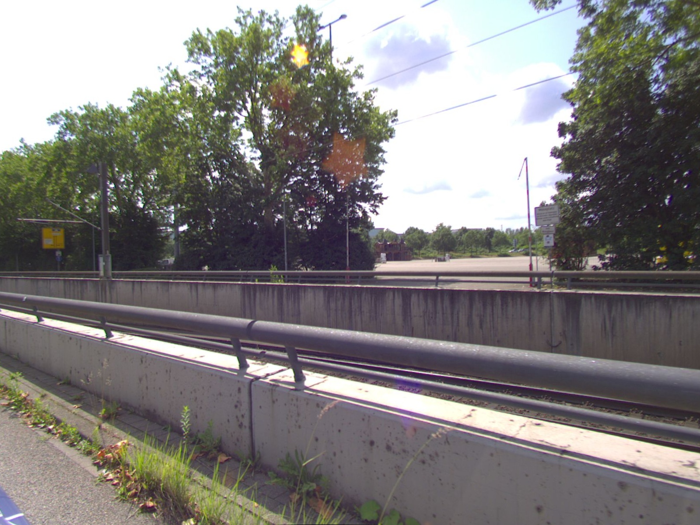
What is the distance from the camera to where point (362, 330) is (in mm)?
12107

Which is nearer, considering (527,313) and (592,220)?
(527,313)

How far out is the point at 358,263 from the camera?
26945 millimetres

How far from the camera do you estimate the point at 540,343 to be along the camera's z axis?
9304 mm

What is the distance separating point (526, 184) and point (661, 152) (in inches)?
185

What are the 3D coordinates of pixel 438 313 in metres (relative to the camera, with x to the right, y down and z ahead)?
(2.11, 1.18, 10.65)

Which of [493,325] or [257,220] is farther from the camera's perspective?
[257,220]

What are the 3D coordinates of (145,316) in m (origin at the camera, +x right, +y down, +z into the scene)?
(-9.55, 2.47, 19.82)

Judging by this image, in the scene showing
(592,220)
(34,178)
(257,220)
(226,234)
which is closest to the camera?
(592,220)

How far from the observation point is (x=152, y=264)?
148ft

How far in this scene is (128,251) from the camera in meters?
45.3

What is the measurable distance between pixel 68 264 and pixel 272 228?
1582 inches

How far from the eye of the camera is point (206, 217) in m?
36.5

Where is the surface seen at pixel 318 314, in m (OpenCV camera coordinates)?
(-0.97, 1.52, 13.09)

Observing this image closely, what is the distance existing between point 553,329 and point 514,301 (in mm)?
915

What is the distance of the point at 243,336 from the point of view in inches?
604

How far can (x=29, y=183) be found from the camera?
156 ft

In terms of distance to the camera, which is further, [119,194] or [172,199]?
[119,194]

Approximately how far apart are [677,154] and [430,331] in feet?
42.1

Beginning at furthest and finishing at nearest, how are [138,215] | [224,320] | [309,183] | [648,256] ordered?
[138,215] → [309,183] → [648,256] → [224,320]

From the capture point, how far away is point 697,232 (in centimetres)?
1780

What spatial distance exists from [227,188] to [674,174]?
2772 centimetres

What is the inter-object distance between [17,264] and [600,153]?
79.2 meters
